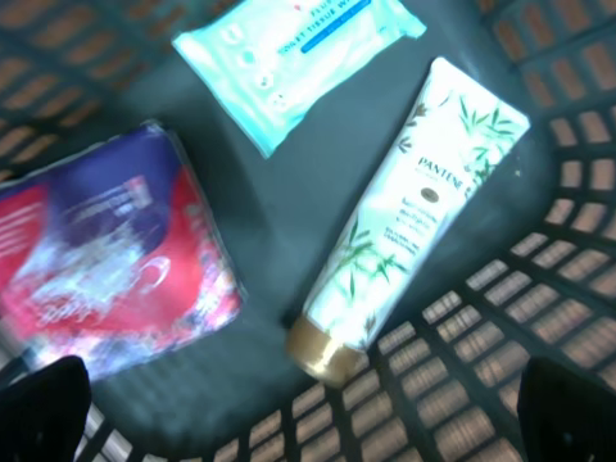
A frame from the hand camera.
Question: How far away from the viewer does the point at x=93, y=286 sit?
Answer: Approximately 221 mm.

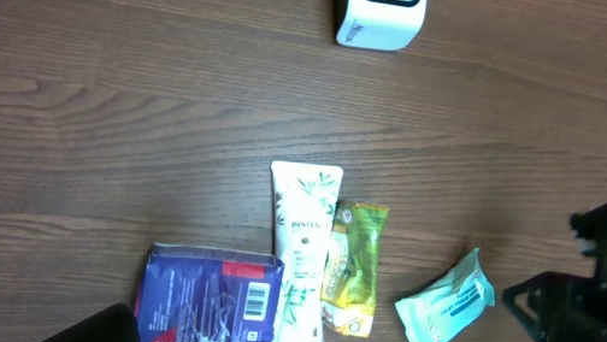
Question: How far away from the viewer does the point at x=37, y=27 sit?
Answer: Approximately 393 mm.

